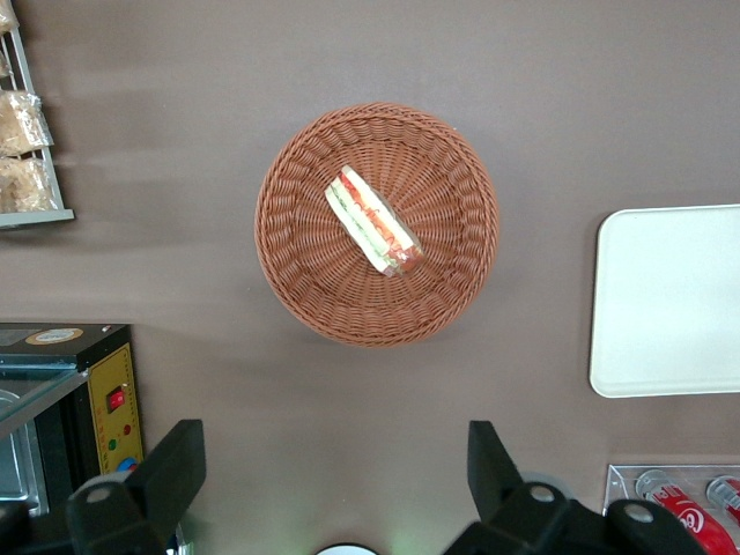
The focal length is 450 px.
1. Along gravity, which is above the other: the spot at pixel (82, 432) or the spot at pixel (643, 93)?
the spot at pixel (82, 432)
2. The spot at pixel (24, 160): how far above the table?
4.3 cm
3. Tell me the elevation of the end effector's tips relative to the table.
44.6 cm
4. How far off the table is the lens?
59.4 cm
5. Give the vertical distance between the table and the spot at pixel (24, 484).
15.1 cm
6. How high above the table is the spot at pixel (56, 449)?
15.0 cm
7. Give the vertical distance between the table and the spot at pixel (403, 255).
12.6 cm
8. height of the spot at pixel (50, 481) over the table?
15.0 cm
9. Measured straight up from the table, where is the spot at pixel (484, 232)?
4.6 cm
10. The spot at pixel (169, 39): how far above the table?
0.0 cm
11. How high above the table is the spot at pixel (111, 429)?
8.5 cm
